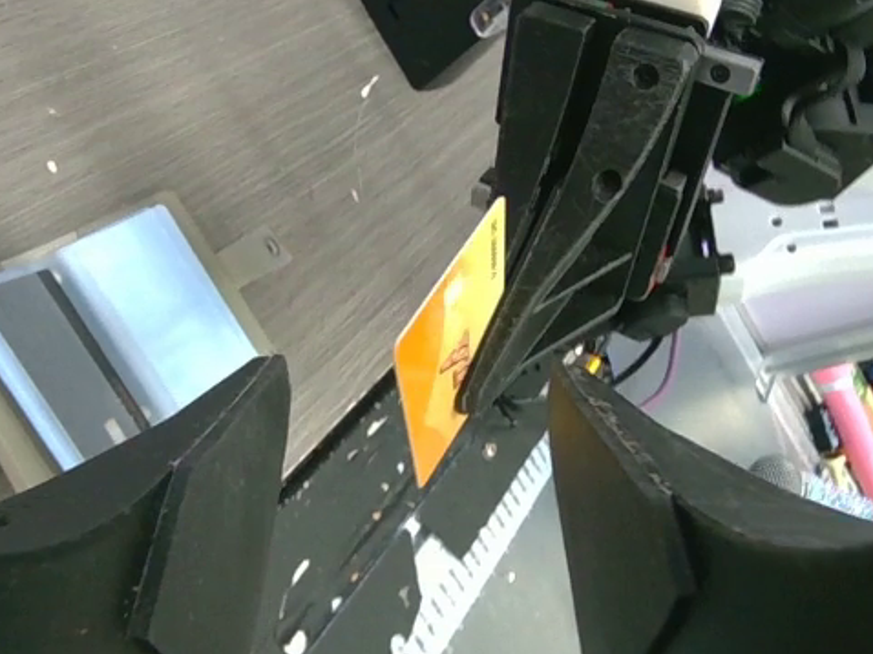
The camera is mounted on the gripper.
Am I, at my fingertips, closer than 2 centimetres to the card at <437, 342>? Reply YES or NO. NO
